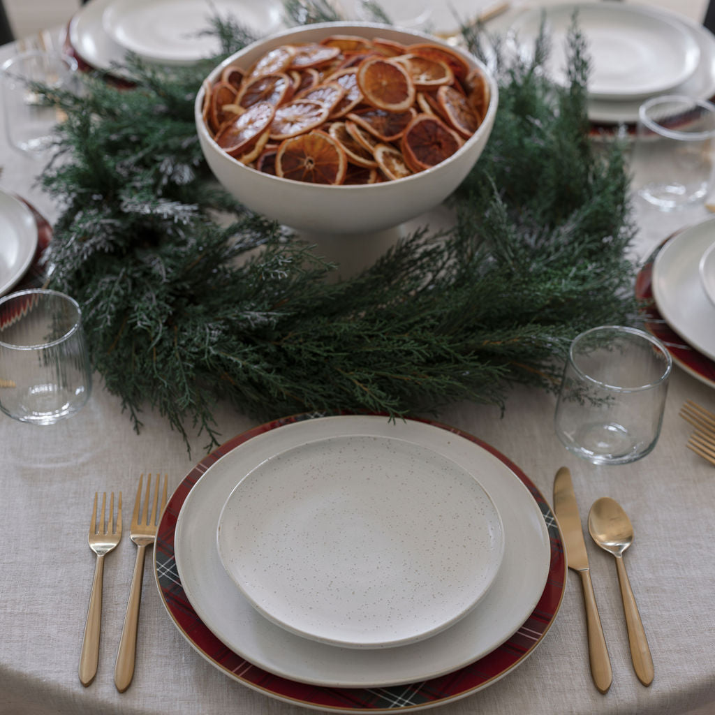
farther of the white plate at table edge at (340,659) and the pile of dried citrus slice: the pile of dried citrus slice
line length the pile of dried citrus slice at (347,110) to the clear drinking glass at (614,394): 35cm
Distance (the gold spoon at (616,543), the gold butter knife at (581,568)): 4cm
point (548,416) to the white plate at table edge at (340,659) dist: 32cm
depth at the clear drinking glass at (614,394): 92cm
sensor-to-gold spoon distance: 90cm
range to point (548,416): 101cm
